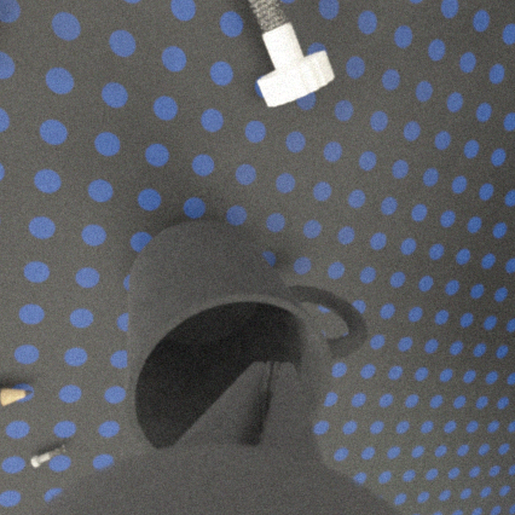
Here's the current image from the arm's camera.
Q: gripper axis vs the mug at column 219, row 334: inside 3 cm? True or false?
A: false
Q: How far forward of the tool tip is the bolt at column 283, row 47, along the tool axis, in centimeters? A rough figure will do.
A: That'd be 10 cm.
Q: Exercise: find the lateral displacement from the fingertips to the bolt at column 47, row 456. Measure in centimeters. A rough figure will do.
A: That's 15 cm to the left.
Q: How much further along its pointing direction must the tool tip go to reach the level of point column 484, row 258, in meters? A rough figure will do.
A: Approximately 0.20 m.
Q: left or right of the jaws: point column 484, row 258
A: Confirmed: right.
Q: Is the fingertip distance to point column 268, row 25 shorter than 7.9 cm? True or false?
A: false
